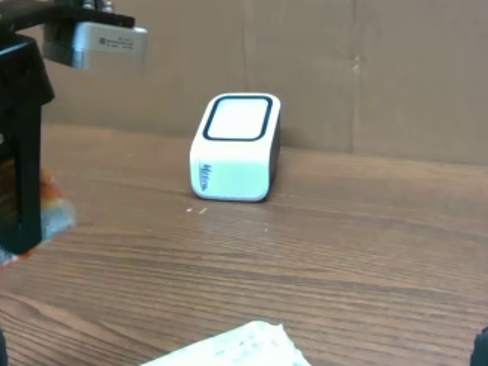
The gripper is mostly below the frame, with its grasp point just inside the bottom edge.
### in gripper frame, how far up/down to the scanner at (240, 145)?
12.5 centimeters down.

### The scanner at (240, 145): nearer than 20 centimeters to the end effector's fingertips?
No.

